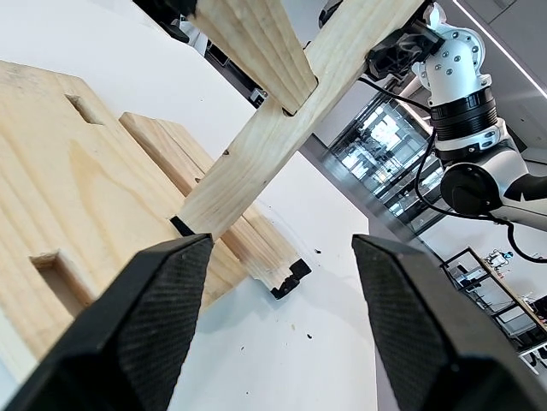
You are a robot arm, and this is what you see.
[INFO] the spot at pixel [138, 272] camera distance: 6 cm
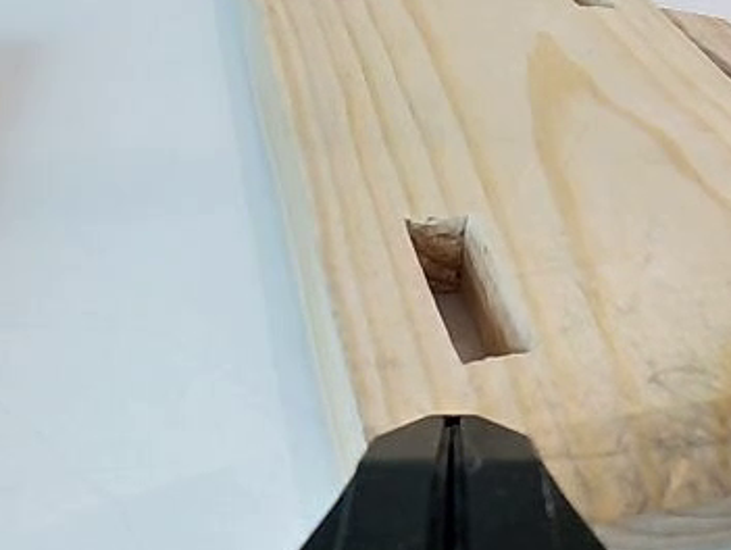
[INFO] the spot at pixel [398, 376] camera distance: 10 cm
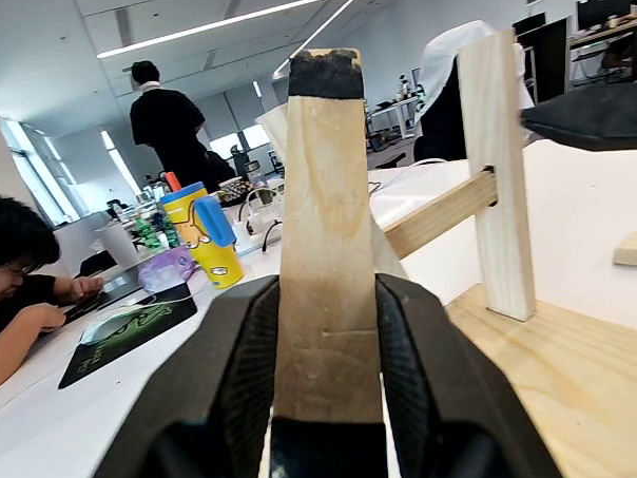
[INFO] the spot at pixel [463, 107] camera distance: 26 cm
